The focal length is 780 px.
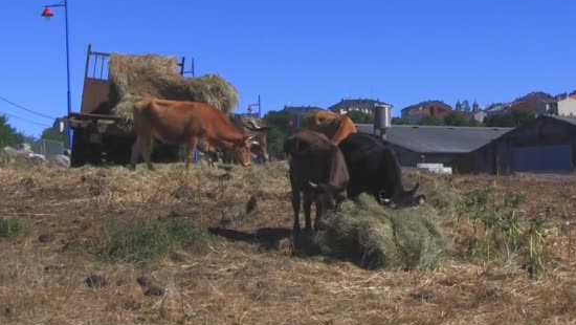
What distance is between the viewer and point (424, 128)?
53.7 metres

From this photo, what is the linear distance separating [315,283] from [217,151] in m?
10.8

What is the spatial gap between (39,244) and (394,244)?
3.91m

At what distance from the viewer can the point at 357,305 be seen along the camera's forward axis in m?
6.68

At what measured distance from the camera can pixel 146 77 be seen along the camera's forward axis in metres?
18.8

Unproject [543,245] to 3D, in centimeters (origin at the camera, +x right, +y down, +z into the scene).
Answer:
(277, 90, 852)

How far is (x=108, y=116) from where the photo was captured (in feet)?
57.3

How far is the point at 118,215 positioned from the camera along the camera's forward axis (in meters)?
10.5

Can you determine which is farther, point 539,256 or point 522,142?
point 522,142

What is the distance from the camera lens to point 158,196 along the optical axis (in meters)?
12.2

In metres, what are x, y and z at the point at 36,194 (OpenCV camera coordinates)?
(-3.98, 0.51, 12.37)

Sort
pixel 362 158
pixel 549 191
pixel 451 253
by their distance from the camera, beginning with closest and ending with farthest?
pixel 451 253 < pixel 362 158 < pixel 549 191

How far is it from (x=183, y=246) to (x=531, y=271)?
3.63 meters

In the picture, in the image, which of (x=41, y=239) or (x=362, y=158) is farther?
(x=362, y=158)

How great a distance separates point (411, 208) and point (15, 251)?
439 cm

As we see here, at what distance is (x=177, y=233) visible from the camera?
864 cm

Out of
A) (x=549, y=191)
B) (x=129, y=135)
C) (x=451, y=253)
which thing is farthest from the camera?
(x=129, y=135)

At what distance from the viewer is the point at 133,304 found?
6.43 meters

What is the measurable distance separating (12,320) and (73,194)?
6347 mm

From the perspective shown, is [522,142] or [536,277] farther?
[522,142]

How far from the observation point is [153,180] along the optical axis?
1375 centimetres

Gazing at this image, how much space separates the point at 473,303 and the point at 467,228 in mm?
2680

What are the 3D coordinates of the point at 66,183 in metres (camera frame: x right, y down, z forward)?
(-3.81, 0.37, 13.45)
